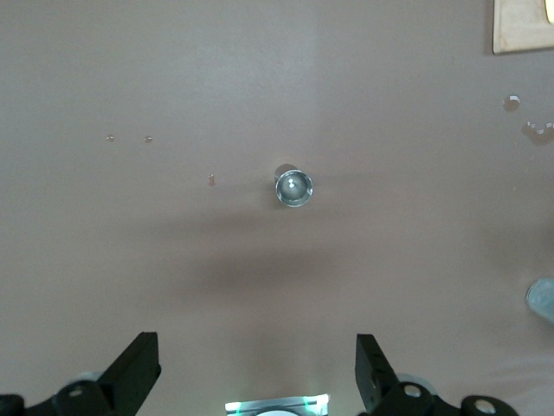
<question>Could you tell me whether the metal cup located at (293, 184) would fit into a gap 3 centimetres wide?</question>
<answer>no</answer>
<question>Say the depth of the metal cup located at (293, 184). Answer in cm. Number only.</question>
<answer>54.8</answer>
